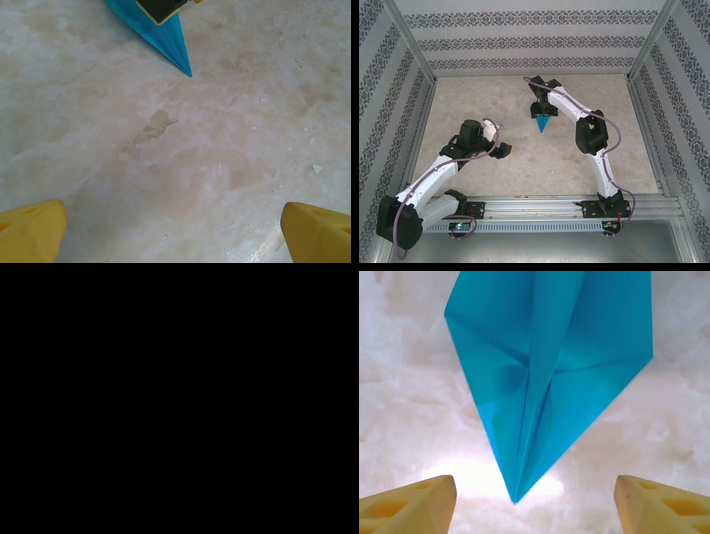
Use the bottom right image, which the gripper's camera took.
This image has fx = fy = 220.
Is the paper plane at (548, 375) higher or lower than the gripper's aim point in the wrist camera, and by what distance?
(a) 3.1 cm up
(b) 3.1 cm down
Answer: (a)
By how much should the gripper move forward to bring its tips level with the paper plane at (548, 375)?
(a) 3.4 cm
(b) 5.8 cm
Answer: (b)
